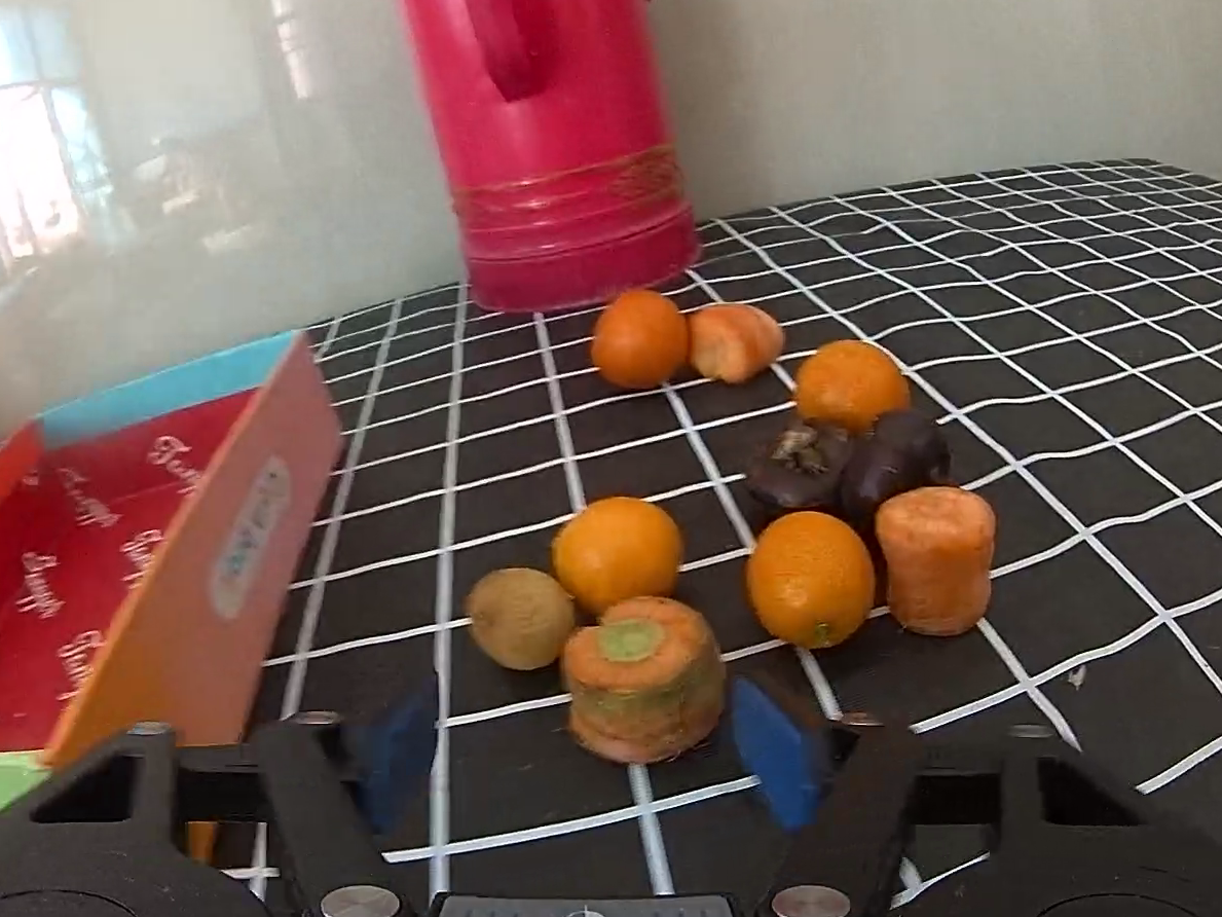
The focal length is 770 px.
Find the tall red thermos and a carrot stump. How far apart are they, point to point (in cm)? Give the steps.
Tall red thermos: pixel (556, 66), depth ≈ 35.2 cm
Carrot stump: pixel (642, 679), depth ≈ 15.3 cm
Difference across the image ≈ 26.1 cm
Depth difference = 35.2 − 15.3 = 19.9 cm
Distance = √(difference across the image² + depth difference²) = √(26.1² + 19.9²) = 32.8 cm
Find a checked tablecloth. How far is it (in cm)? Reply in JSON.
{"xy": [1101, 405], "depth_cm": 23.3}
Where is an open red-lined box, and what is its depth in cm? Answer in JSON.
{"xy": [50, 571], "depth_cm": 29.1}
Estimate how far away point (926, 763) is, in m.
0.085
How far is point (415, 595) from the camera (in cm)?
23.2
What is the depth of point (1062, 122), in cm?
52.3
